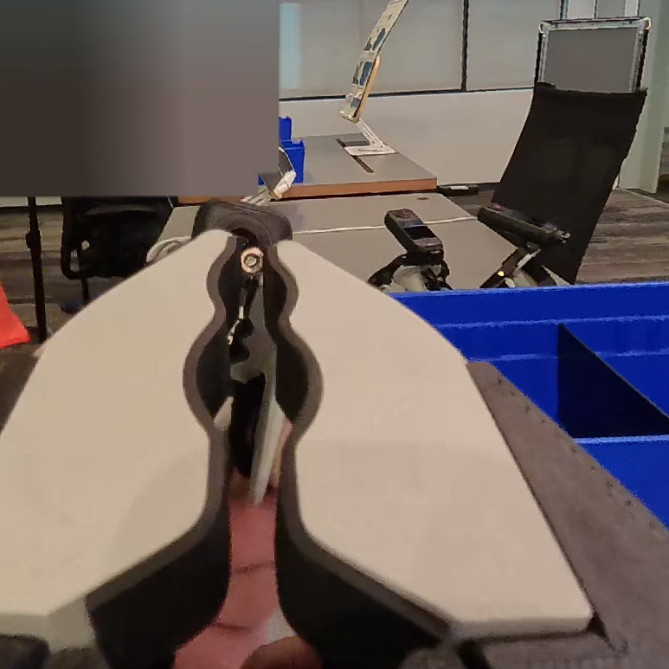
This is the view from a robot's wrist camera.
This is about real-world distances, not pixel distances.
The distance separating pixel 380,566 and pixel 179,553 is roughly 2.0 centimeters.
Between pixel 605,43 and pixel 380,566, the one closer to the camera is pixel 380,566.
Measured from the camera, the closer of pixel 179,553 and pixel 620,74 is pixel 179,553.
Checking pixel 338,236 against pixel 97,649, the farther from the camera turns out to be pixel 338,236.
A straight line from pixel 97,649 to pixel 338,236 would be 152.7 centimeters long.
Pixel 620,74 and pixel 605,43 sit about 8.8 centimeters from each other.
